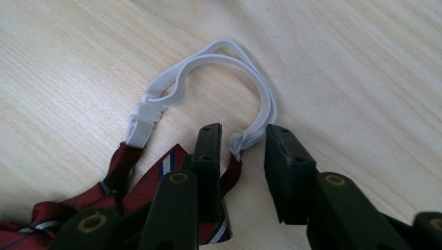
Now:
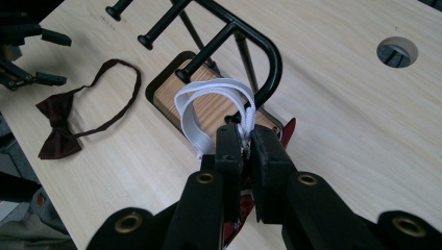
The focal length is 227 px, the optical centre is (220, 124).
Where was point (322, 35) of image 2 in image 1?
out of view
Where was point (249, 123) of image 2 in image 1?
moved
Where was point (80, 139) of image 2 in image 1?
out of view
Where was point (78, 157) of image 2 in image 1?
out of view
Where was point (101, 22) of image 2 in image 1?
out of view
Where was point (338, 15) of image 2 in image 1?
out of view
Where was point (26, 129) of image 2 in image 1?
out of view
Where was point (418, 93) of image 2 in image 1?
out of view
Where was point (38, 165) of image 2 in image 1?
out of view
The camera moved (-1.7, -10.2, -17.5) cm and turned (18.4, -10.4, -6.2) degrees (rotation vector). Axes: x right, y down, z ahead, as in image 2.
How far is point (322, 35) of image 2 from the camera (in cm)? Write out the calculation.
Same point in image 1: out of view, so can't triangulate
Depth ≈ 33.7 cm
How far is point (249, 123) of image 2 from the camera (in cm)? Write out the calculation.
Same point in image 1: it moved, so can't triangulate
Depth ≈ 9.8 cm
